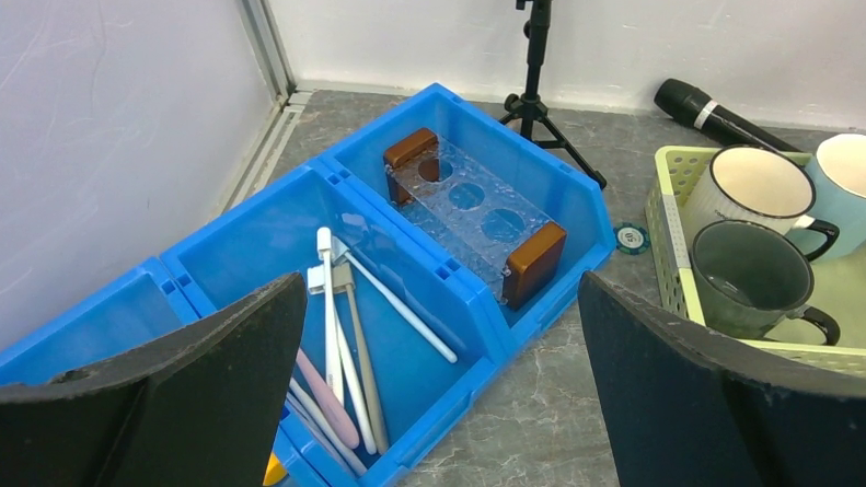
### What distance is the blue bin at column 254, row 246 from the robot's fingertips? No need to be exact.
32 cm.

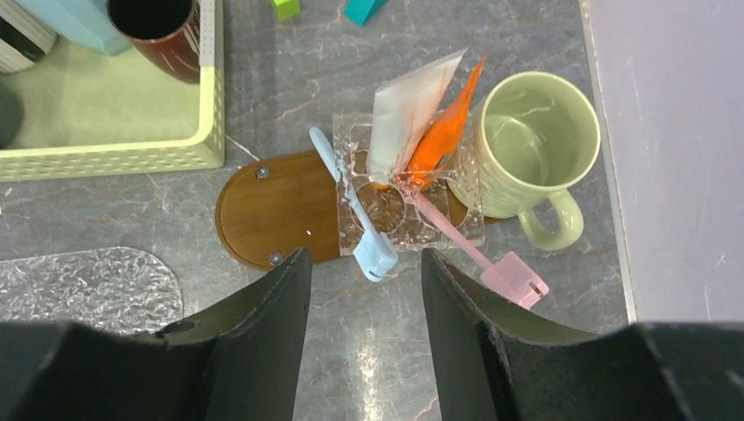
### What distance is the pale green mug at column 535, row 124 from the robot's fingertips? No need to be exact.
26 cm.

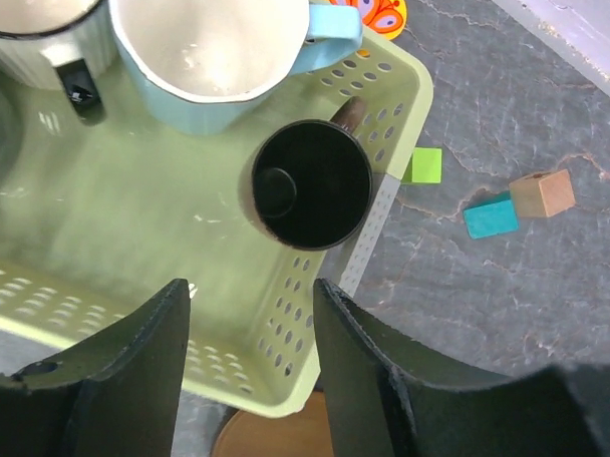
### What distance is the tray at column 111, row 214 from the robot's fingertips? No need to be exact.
16 cm.

